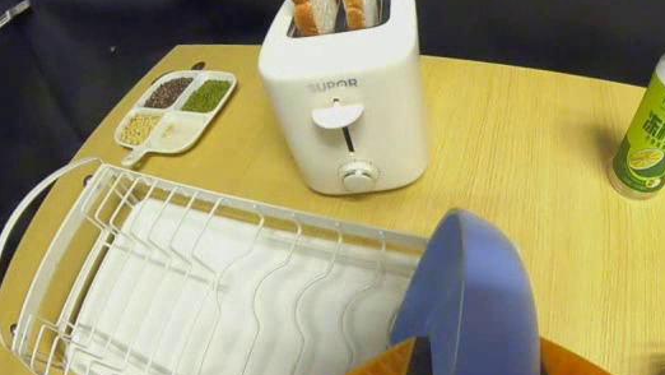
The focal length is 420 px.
Operator: Which object has the greater depth, the wooden table at [543, 172] or the white toaster at [345, 95]?
Robot: The wooden table sits farther back.
Operator: The wooden table at [543, 172] and the white toaster at [345, 95]: distance in millimetres?
Robot: Approximately 210mm.
Operator: Say how far the point at [311, 29] is from the point at [233, 245]. Report lengths in millimetres.
Robot: About 220mm.
Operator: Looking at this photo, is the point at [161, 128] or the point at [233, 245] farther from where the picture was taken?
Robot: The point at [161, 128] is further.
Operator: Estimate the distance from the camera to the point at [610, 366]. Report lengths in millimetres.
Robot: I'd say 230mm.
Operator: Can you estimate how far the point at [576, 169] is from the point at [610, 366] in millimetres?
Robot: 218mm
Operator: How much distance separates the camera from the point at [311, 29] in millimetres?
Robot: 311mm or so.
